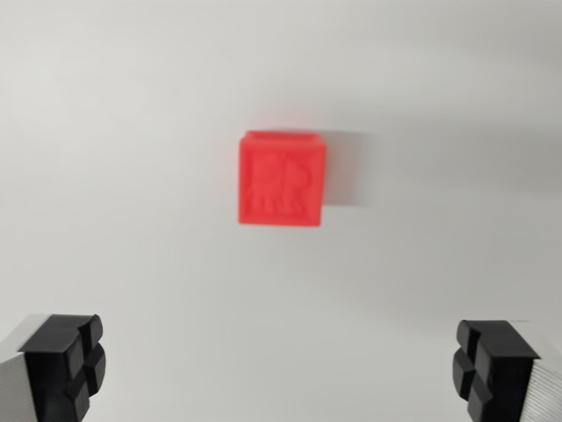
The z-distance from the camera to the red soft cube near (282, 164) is 27.7 cm.
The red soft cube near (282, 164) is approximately 5.2 cm in width.
